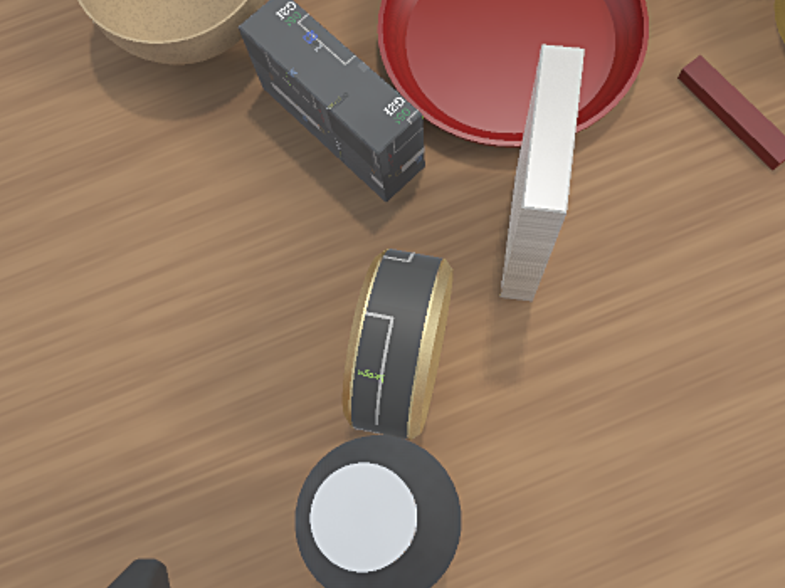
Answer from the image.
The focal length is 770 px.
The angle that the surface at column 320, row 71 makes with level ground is 0°.
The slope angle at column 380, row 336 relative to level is 11°.
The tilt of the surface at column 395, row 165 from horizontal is 90°.
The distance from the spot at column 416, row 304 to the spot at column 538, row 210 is 6.4 centimeters.
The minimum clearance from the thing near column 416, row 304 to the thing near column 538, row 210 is 2.5 centimeters.
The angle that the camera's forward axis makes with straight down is 18°.
